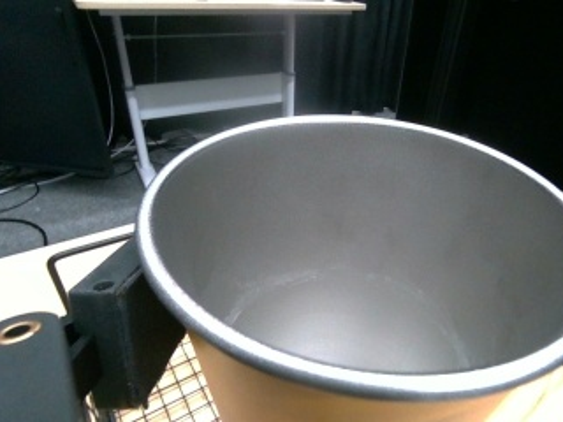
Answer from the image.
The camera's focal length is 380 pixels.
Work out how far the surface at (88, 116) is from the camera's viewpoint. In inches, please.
around 56.3 in

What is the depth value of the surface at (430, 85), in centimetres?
around 141.3 cm

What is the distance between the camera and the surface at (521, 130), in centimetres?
around 121.5 cm

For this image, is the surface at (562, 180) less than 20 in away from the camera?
no

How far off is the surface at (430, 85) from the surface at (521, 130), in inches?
around 14.8 in

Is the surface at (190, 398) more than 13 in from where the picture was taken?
no

